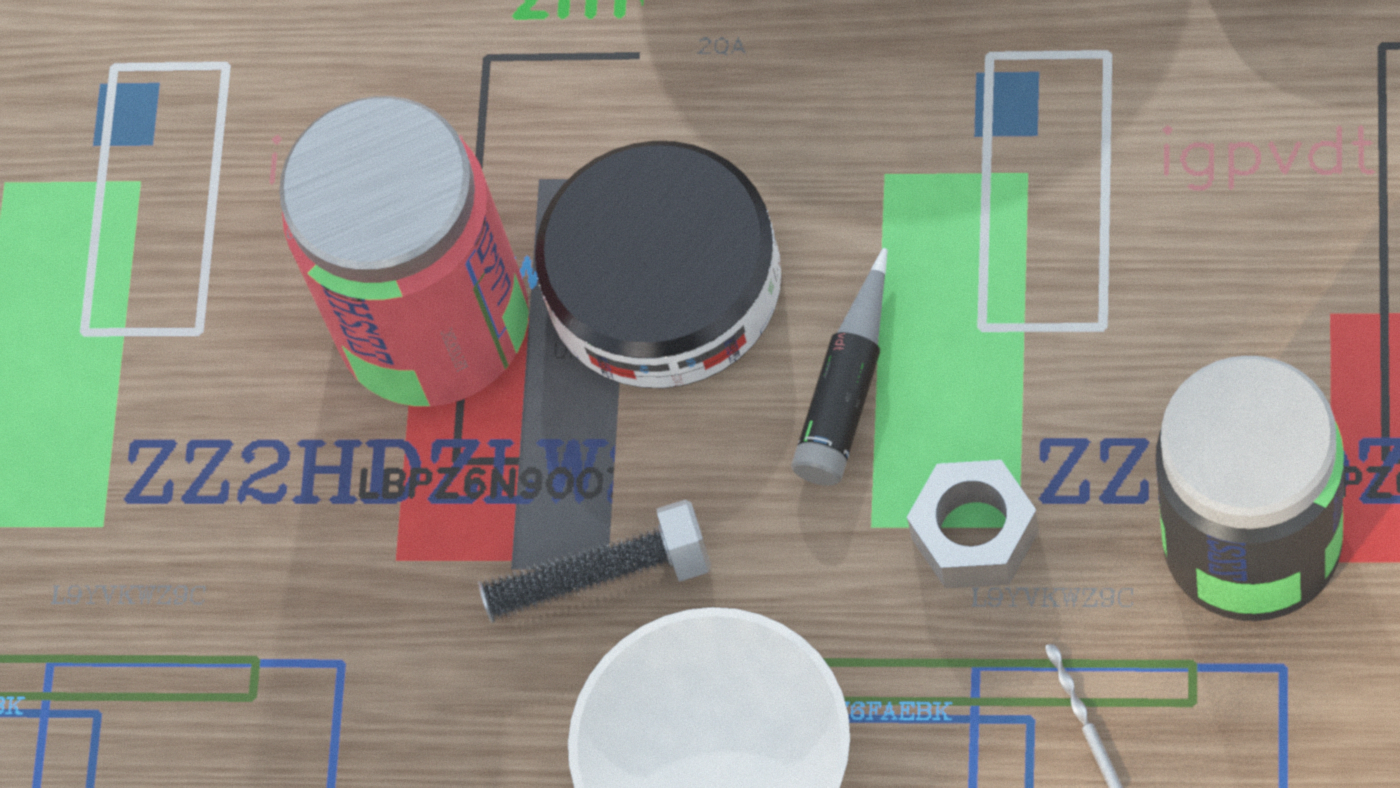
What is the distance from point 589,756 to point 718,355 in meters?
0.154

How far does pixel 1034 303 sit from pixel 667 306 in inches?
5.20

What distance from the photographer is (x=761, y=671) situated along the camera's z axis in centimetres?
158.2

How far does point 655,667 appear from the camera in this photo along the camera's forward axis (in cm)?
158.4

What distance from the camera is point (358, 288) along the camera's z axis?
5.115 ft

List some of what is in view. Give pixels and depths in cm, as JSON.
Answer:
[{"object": "nut", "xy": [958, 492], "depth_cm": 159.7}]

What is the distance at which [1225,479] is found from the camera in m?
1.495

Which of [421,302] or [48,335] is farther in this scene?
[48,335]

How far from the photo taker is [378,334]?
158.7 centimetres

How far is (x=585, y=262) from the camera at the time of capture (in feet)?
5.332

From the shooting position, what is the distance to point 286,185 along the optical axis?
1.558 m

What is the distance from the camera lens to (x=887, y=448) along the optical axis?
63.80 inches

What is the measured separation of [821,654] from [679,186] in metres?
0.175

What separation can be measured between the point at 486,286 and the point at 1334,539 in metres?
0.303

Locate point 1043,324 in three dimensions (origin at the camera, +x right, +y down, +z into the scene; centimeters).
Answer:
(12.2, -2.5, 163.2)

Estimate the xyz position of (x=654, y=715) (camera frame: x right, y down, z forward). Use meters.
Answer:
(-0.016, 0.111, 1.586)
